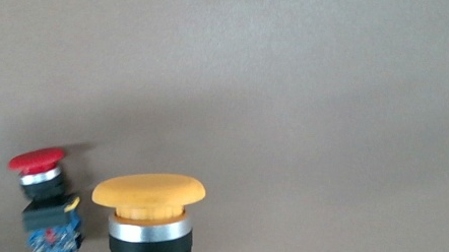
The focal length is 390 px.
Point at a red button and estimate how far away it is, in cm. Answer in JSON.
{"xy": [41, 161], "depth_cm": 27.1}
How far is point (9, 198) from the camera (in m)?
0.308
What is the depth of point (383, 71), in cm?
28.0
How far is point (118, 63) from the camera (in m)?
0.283
